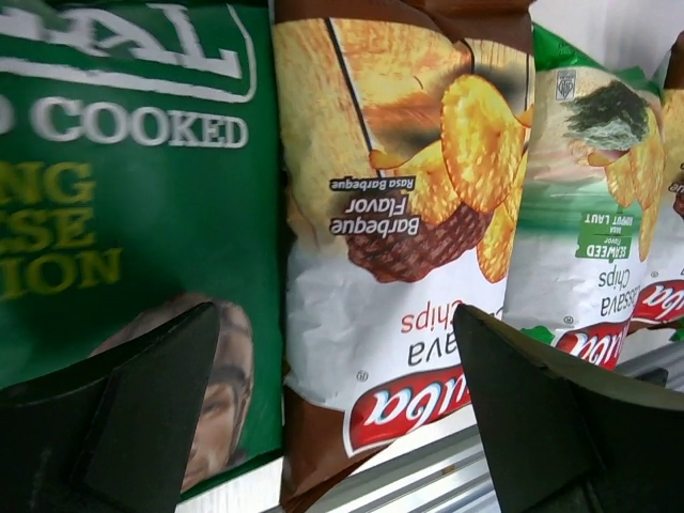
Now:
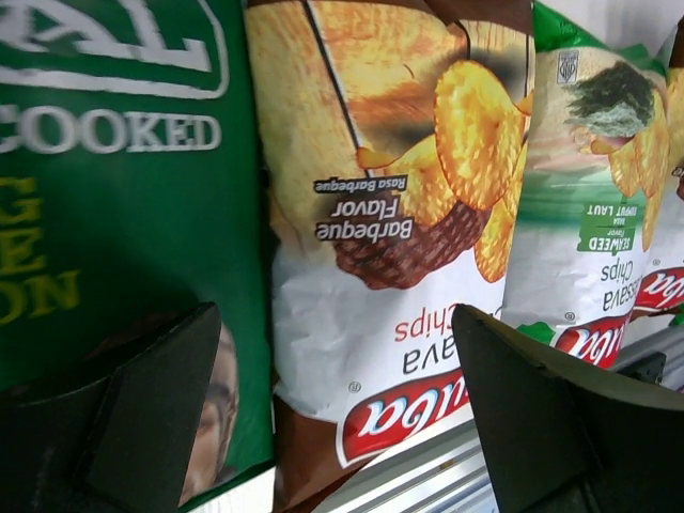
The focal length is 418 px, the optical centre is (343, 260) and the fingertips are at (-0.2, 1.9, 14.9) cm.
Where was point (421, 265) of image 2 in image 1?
[426, 260]
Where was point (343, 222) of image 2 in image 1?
[356, 218]
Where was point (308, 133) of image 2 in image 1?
[326, 135]
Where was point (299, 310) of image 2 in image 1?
[312, 301]
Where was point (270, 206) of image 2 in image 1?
[288, 204]
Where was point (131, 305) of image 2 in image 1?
[164, 284]
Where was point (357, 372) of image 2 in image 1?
[365, 361]
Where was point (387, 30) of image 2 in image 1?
[399, 46]
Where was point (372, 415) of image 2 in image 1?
[378, 404]
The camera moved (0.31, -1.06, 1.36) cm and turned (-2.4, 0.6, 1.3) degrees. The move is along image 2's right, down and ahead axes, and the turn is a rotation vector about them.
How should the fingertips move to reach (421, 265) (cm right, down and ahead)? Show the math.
Same point in image 1: (426, 260)
Lens distortion: small
Corrected for the turn = (426, 260) rotated by (2.4, -0.6, -1.3) degrees = (421, 241)
Shift in y = 241 - 265 = -24 px
Pixels from centre = 241 - 260 = -19 px
Depth = (focal length · move down - pixels from centre · move ahead) / shift = (418 · (-1.06) - (-19) · 1.36) / (-24) = (-443.08 - (-25.84)) / (-24) = -417.24 / (-24) = 17.4 cm
Right of the camera = (x - centre x) · depth / focal length = (421 - 343) · 17.4 / 418 = 3.2 cm
Down from the camera = (y - centre y) · depth / focal length = (265 - 260) · 17.4 / 418 = 0.2 cm
From the fingertips = (right, down, depth) - fingertips = (3.2, 0.2, 17.4) - (-0.2, 1.9, 14.9) = (3.4, -1.7, 2.5) cm
Between the fingers? no
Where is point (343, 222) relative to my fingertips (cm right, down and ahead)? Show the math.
Same point in image 1: (356, 218)
Lens distortion: small
Corrected for the turn = (356, 218) rotated by (2.4, -0.6, -1.3) degrees = (351, 200)
Shift in y = 200 - 222 = -22 px
Pixels from centre = 200 - 260 = -60 px
Depth = (focal length · move down - pixels from centre · move ahead) / shift = (418 · (-1.06) - (-60) · 1.36) / (-22) = (-443.08 - (-81.6)) / (-22) = -361.48 / (-22) = 16.4 cm
Right of the camera = (x - centre x) · depth / focal length = (343 - 343) · 16.4 / 418 = 0.0 cm
Down from the camera = (y - centre y) · depth / focal length = (222 - 260) · 16.4 / 418 = -1.5 cm
From the fingertips = (right, down, depth) - fingertips = (0.0, -1.5, 16.4) - (-0.2, 1.9, 14.9) = (0.2, -3.4, 1.5) cm
Between the fingers? no
